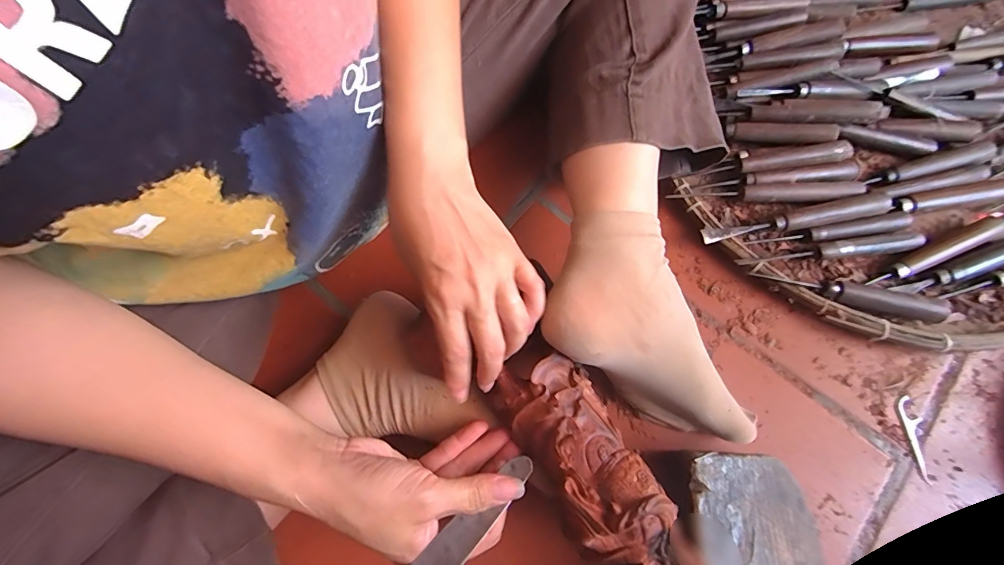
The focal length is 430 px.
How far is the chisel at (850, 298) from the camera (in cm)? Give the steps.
Edges: (750, 275), (951, 312)
True span ≈ 18.8 cm
Span in the image = √((951 - 750)² + (312 - 275)²) = 204 px
Depth = focal length × true span / span in the image = 430 × 18.8 / 204 = 39.6 cm
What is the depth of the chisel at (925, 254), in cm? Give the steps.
Edges: (865, 284), (1003, 222)
True span ≈ 14.7 cm
Span in the image = √((1003 - 865)² + (284 - 222)²) = 151 px
Depth = focal length × true span / span in the image = 430 × 14.7 / 151 = 41.9 cm
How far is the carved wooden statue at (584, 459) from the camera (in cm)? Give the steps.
Edges: (532, 368), (669, 564)
True span ≈ 16.0 cm
Span in the image = √((669 - 532)² + (564 - 368)²) = 239 px
Depth = focal length × true span / span in the image = 430 × 16.0 / 239 = 28.8 cm
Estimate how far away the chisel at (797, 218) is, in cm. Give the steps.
Edges: (701, 236), (892, 199)
True span ≈ 18.9 cm
Span in the image = √((892 - 701)² + (236 - 199)²) = 195 px
Depth = focal length × true span / span in the image = 430 × 18.9 / 195 = 41.7 cm
